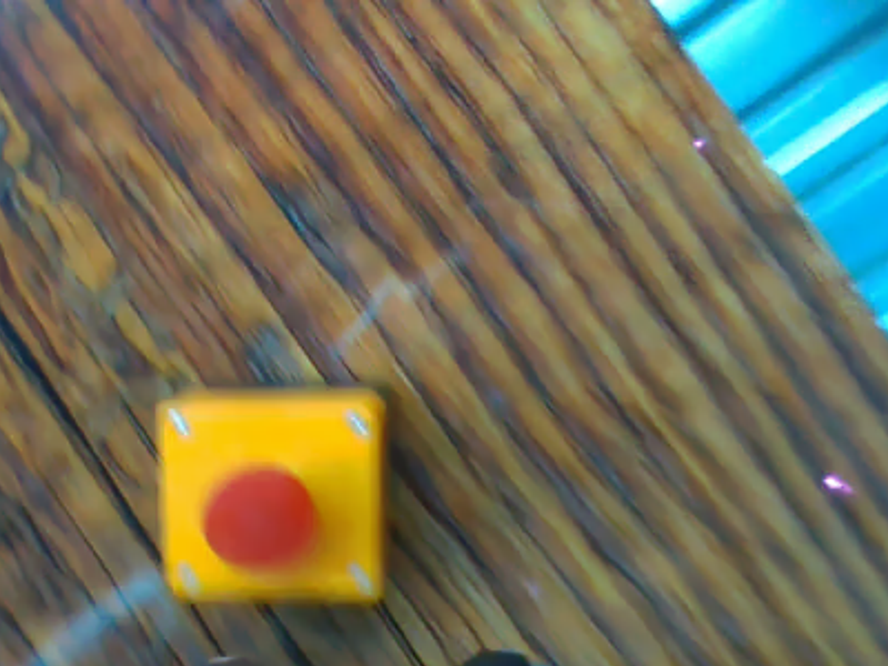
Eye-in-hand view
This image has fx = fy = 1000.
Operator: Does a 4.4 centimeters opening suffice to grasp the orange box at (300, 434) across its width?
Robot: No
